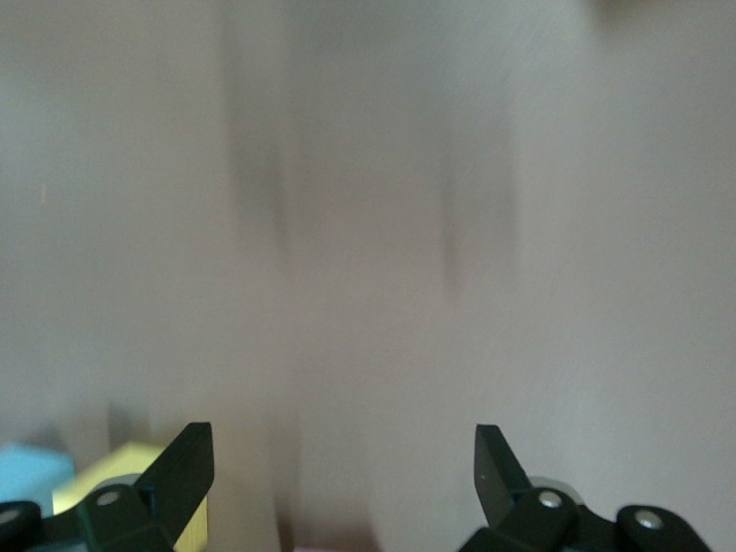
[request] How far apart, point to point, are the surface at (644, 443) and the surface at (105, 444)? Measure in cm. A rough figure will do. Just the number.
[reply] 35
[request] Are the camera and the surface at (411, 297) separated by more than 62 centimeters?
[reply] no
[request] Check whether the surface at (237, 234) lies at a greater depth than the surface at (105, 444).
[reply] no
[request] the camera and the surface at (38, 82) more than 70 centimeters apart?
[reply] no
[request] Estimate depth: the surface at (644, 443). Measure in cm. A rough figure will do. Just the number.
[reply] 24
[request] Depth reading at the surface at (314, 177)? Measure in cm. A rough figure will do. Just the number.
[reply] 26
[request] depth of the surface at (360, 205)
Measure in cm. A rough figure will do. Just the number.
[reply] 26
